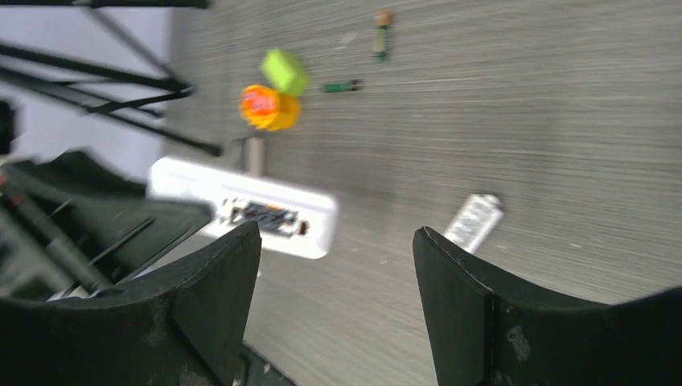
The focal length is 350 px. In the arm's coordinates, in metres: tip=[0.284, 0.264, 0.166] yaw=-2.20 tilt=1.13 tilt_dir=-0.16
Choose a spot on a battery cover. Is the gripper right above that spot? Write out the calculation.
Battery cover: at (474, 221)
Spot straight below the gripper: (472, 226)
Gap right in the picture ≈ 0.002 m
Gap up in the picture ≈ 0.004 m
Picture right, in the arm's axes = (cos(yaw), sin(yaw)) = (cos(-2.20), sin(-2.20)) = (-0.589, -0.808)
Picture up, in the arm's axes = (-sin(yaw), cos(yaw)) = (0.808, -0.589)
Move = gap right × picture right + gap up × picture up = 0.002 × (-0.589, -0.808) + 0.004 × (0.808, -0.589) = (0.002, -0.004) m
Target = tip + move = (0.284, 0.264) + (0.002, -0.004) = (0.286, 0.260) m
Length of the move = √(0.002² + (-0.004)²) = 0.004 m
Lined up (within 0.02 m)? 0.004 < 0.02, so yes
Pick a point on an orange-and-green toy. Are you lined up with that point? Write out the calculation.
Orange-and-green toy: at (272, 96)
Spot straight below the gripper: (472, 226)
Gap right in the picture ≈ -0.193 m
Gap up in the picture ≈ 0.129 m
Picture right, in the arm's axes = (cos(yaw), sin(yaw)) = (cos(-2.20), sin(-2.20)) = (-0.589, -0.808)
Picture up, in the arm's axes = (-sin(yaw), cos(yaw)) = (0.808, -0.589)
Move = gap right × picture right + gap up × picture up = -0.193 × (-0.589, -0.808) + 0.129 × (0.808, -0.589) = (0.218, 0.080) m
Target = tip + move = (0.284, 0.264) + (0.218, 0.080) = (0.502, 0.344) m
Length of the move = √(0.218² + 0.080²) = 0.232 m
Lined up (within 0.02 m)? 0.232 ≥ 0.02, so no
